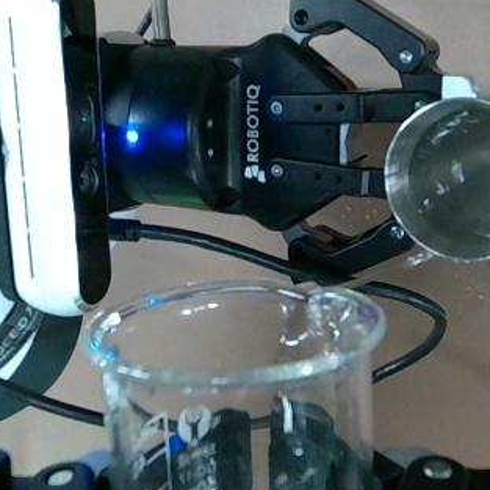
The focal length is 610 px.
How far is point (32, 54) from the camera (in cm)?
19.9
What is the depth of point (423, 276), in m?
0.436
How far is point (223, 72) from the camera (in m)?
0.223
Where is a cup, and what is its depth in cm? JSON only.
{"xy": [237, 382], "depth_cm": 9.7}
